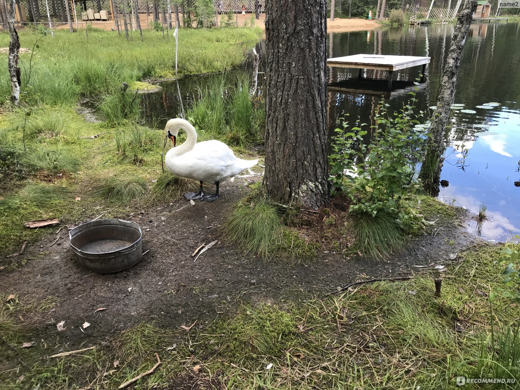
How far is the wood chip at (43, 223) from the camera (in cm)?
368.4
